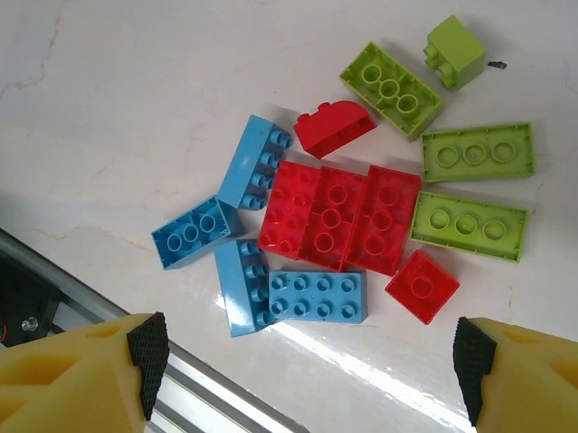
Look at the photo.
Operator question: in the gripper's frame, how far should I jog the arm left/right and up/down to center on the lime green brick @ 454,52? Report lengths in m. right 0.085 metres / up 0.044 metres
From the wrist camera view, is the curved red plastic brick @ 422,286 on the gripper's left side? no
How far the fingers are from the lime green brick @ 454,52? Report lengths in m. around 0.200 metres
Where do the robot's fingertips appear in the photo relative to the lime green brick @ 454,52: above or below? below
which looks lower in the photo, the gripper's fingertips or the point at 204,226 the gripper's fingertips
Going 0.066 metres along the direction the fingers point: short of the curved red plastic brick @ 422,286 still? yes
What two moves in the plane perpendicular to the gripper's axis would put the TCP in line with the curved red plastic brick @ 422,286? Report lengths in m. right 0.066 metres / down 0.081 metres
